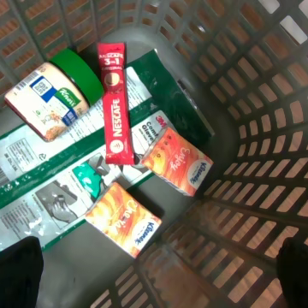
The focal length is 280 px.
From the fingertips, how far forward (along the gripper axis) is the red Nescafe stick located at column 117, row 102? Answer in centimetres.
26.1 centimetres
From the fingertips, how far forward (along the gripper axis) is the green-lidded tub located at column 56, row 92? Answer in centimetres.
20.2 centimetres
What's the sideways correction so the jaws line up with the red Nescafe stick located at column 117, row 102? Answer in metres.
0.050 metres left
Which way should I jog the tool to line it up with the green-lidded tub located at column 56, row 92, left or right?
left
